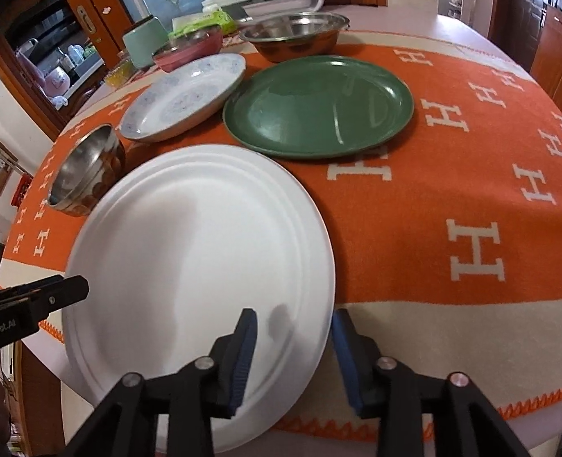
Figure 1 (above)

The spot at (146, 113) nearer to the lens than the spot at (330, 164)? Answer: no
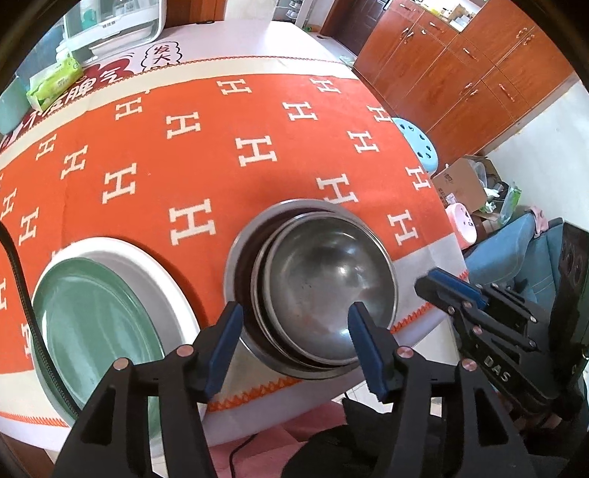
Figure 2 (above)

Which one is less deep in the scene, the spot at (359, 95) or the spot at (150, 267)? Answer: the spot at (150, 267)
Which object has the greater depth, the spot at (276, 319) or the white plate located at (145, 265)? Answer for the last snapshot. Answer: the white plate located at (145, 265)
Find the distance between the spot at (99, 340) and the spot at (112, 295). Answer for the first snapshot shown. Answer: 40 mm
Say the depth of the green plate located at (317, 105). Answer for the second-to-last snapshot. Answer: 214 mm
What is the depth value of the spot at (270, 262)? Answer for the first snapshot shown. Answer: 149 mm
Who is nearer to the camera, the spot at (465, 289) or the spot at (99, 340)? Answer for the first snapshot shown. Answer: the spot at (465, 289)
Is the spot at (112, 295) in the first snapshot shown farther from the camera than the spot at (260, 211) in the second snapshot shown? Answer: no
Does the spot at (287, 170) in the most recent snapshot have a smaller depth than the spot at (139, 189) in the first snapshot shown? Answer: no
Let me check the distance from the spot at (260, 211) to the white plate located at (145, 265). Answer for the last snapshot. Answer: 129 mm
